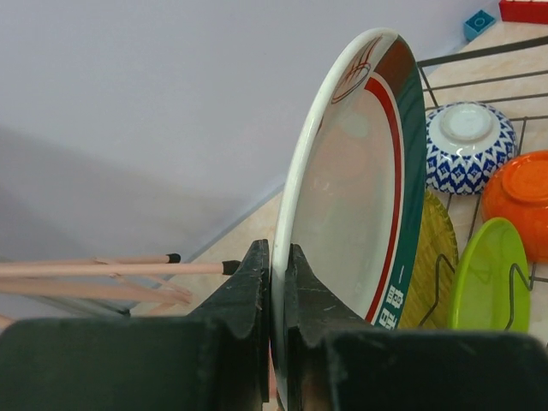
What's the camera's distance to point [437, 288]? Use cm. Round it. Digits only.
33

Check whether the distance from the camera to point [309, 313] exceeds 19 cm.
No.

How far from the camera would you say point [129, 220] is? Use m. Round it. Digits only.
0.63

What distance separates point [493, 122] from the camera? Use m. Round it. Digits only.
0.38

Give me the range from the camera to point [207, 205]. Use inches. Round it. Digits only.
26

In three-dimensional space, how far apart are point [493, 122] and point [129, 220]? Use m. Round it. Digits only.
0.55

